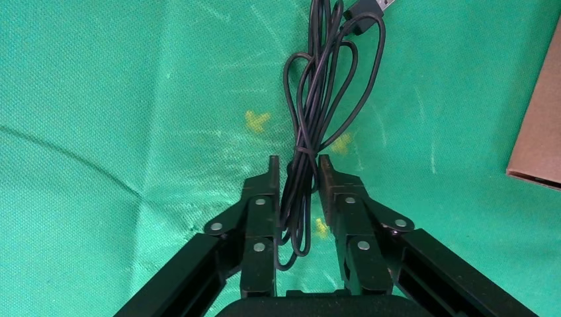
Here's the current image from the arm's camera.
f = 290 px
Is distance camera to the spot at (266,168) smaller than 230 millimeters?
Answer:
Yes
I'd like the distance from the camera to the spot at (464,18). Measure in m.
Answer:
~0.184 meters
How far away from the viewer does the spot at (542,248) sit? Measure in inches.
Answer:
~9.9 inches
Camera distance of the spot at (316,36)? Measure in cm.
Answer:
~15.3 centimeters
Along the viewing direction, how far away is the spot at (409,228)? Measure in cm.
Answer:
~9.5 centimeters
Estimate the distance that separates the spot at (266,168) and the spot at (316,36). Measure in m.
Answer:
~0.080 meters
